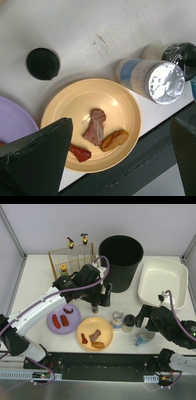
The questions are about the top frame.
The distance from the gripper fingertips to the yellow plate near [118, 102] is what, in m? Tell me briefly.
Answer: About 0.227 meters straight-line.
